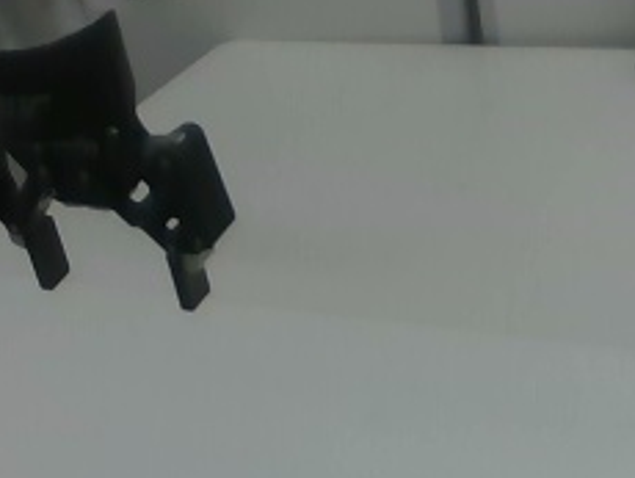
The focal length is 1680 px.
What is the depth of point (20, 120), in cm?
80.9
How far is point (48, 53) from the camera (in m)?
0.79
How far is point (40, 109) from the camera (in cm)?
80.2
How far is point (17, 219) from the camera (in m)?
0.90
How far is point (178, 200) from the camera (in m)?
0.83
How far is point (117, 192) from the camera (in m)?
0.84
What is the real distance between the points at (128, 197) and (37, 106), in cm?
7.0
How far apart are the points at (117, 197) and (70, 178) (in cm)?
3.2
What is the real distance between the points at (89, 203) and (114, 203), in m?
0.02
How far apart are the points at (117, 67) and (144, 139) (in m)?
0.04
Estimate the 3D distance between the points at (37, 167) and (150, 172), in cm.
5.8
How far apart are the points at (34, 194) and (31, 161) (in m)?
0.02
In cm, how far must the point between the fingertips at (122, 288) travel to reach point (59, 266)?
4.4
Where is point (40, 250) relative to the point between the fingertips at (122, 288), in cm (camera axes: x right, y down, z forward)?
-4.5, -2.1, 0.0
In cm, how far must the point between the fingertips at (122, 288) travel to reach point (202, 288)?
5.8
